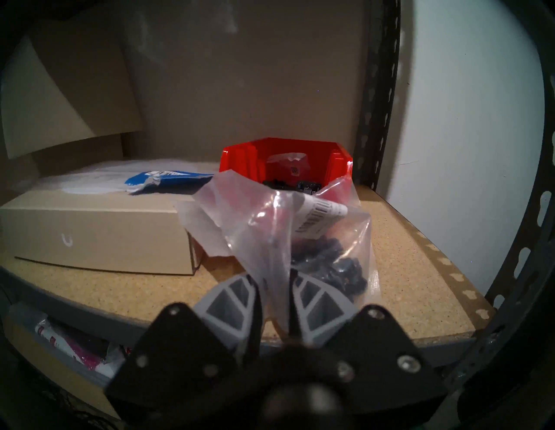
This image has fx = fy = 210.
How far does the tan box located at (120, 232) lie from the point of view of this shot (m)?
Estimated at 0.121m.

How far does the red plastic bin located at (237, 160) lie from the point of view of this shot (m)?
Estimated at 0.187m.

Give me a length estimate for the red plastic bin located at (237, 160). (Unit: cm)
10.3cm end to end.

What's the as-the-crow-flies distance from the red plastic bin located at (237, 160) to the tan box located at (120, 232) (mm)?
It comes to 109mm.

